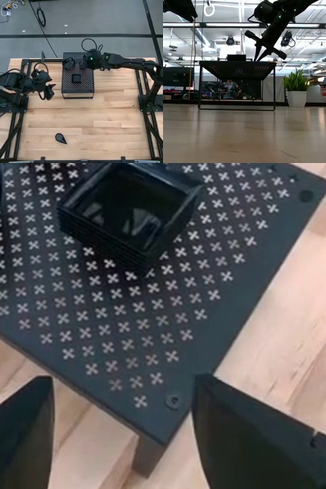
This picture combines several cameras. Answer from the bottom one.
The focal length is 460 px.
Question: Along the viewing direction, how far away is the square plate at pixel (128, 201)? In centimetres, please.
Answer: 26.7

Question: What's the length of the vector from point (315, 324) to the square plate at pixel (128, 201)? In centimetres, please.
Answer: 24.1

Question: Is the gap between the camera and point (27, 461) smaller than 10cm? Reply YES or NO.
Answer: YES

